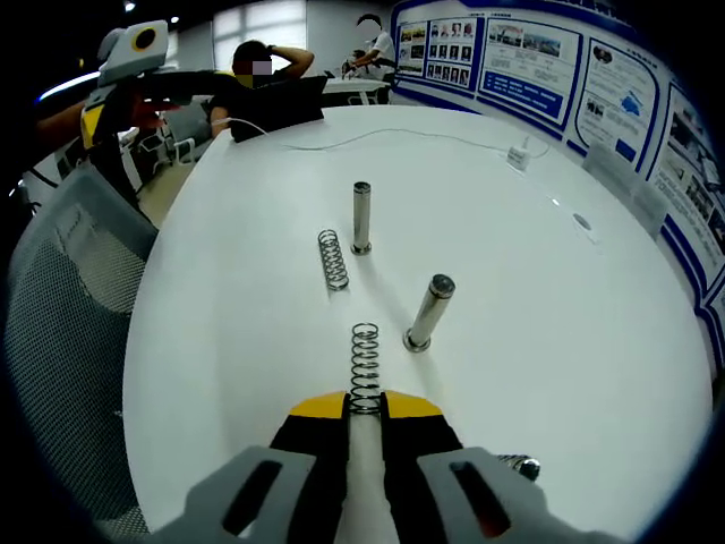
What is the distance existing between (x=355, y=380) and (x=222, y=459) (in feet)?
0.316

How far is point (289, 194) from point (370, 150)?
0.168 m

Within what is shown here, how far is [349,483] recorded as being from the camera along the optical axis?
0.089 metres

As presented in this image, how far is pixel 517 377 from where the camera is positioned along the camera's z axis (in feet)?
0.410

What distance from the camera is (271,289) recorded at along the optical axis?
165 millimetres

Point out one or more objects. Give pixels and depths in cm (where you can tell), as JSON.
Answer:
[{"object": "mesh chair", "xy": [68, 307]}, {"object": "loose spring", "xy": [331, 258], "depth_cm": 18.0}]

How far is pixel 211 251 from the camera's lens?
0.189 metres

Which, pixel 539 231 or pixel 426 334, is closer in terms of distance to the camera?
pixel 426 334

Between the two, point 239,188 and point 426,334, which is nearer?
point 426,334

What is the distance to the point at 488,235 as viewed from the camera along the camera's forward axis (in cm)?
21.2

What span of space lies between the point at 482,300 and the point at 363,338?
93 millimetres

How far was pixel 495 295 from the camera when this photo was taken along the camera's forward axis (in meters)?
0.167

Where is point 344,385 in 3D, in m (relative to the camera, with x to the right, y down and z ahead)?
(-0.012, 0.059, 0.125)

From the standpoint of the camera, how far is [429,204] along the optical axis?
239mm

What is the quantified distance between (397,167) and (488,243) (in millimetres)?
166

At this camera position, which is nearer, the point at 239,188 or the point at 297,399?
the point at 297,399

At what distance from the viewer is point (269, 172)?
0.937 ft

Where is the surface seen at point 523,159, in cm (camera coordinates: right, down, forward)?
(28.8, -22.2, 32.4)
